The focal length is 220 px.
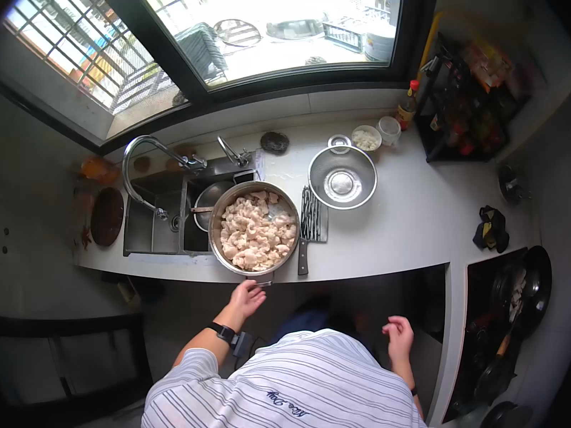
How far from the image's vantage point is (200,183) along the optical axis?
0.88 meters

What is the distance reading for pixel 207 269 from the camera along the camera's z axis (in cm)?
78.9

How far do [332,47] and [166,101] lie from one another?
0.77m

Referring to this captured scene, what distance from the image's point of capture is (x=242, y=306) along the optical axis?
537mm

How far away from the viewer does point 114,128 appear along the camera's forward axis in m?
0.86

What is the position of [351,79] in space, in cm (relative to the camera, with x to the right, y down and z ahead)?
(23.0, -45.8, 62.7)

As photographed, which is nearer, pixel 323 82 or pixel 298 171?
pixel 323 82

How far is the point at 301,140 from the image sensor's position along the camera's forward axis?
813mm

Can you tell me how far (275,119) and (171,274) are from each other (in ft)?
2.52

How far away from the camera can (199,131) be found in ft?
2.62

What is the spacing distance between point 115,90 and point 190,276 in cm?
129.9

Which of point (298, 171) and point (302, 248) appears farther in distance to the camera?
point (298, 171)

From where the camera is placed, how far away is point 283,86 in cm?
64.4

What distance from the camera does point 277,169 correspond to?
803 mm

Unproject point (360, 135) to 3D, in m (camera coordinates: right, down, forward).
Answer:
(0.268, -0.278, 0.714)

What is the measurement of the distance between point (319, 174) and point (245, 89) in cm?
39.4

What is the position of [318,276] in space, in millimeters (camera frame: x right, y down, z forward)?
(107, 203, 686)

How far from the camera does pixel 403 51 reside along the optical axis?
1.502ft

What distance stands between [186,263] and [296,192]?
503 millimetres

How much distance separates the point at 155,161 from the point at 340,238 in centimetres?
94.4
